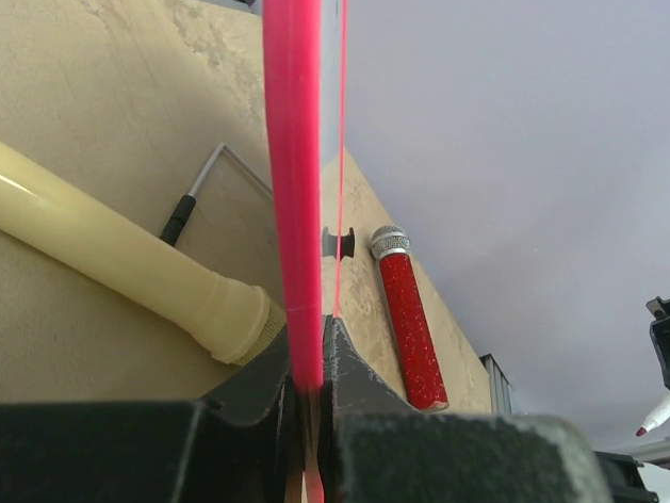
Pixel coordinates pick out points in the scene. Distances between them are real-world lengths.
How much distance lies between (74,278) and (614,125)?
2.200 ft

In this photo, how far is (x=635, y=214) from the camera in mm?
616

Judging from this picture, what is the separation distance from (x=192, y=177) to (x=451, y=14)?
0.469 metres

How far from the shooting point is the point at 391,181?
2.253 feet

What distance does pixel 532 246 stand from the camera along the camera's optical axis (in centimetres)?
67.7

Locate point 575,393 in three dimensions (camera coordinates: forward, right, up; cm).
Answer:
(77.5, 45.9, -27.1)

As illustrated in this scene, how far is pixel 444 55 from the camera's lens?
601 mm

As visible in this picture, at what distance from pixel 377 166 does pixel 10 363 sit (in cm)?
58.2

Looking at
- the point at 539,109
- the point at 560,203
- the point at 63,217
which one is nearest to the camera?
the point at 63,217

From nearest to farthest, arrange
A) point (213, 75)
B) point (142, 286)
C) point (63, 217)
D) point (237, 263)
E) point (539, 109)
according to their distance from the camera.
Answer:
point (63, 217), point (142, 286), point (237, 263), point (213, 75), point (539, 109)

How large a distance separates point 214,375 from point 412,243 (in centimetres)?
52.4

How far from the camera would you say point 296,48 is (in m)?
0.050

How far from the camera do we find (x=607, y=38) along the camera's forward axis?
21.45 inches

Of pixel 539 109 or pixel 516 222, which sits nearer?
pixel 539 109

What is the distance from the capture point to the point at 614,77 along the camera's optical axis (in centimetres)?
55.8

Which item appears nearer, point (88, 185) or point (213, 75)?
point (88, 185)

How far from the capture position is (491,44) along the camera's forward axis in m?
0.581

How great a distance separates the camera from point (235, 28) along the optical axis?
1.692 ft

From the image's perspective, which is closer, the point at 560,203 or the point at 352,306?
the point at 352,306

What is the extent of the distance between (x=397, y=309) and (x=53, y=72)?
0.376 metres

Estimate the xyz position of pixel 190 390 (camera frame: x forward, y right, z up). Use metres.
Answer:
(0.232, -0.081, -0.078)

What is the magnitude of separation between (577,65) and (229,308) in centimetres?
59.0

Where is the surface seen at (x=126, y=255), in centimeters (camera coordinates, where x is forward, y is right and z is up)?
(20.3, -10.2, -0.2)
